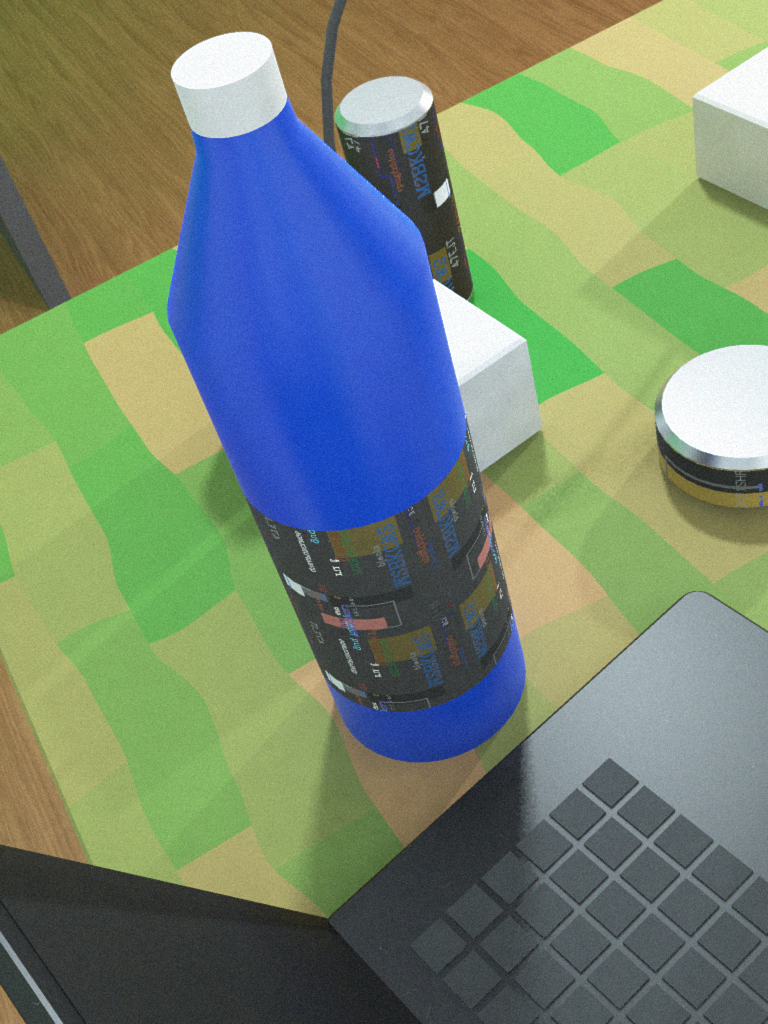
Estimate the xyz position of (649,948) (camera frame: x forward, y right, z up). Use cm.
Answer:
(48.1, 9.7, -16.0)

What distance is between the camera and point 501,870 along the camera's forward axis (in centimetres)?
51.4

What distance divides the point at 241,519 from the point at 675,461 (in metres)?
0.227

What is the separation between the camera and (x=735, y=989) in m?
0.464

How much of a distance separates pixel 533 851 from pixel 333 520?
6.44 inches

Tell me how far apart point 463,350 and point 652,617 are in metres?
0.160

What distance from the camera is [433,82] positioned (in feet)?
8.416

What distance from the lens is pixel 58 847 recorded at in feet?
5.155

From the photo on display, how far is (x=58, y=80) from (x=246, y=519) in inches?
99.19

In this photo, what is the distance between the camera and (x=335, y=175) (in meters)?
0.398

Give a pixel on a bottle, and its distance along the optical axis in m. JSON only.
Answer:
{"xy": [340, 414], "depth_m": 0.419}

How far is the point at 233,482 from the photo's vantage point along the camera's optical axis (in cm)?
71.5

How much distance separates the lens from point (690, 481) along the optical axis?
0.624 meters

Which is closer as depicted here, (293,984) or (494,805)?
(293,984)

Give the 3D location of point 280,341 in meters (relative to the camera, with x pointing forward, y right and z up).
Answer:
(0.400, -0.032, 0.052)

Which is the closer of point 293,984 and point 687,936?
point 293,984

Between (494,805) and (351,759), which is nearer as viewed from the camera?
(494,805)

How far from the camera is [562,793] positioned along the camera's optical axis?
53.2 centimetres
